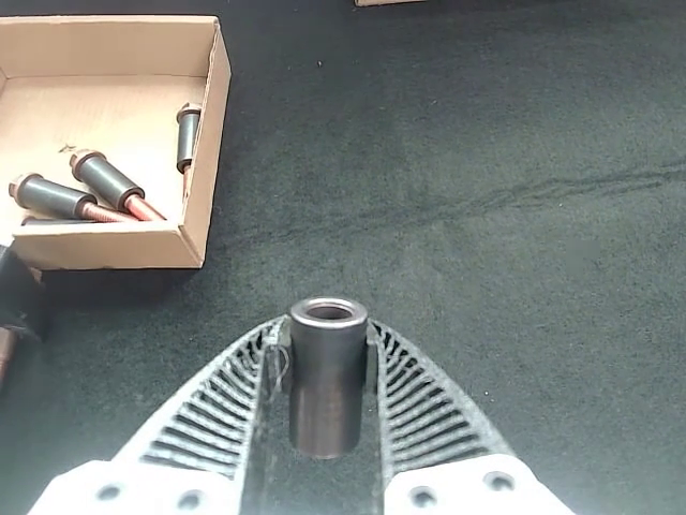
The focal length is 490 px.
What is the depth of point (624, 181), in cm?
28.7
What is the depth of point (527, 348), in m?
0.24
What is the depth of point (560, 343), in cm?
24.3
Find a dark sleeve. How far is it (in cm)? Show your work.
Pixel: (327, 387)
Opposite edges: (329, 297), (329, 457)
Span in pixels = 457 − 297 = 160 px
True span ≈ 4.1 cm
Depth = focal length × true span / span in pixels = 490 × 4.1 / 160 = 12.6 cm
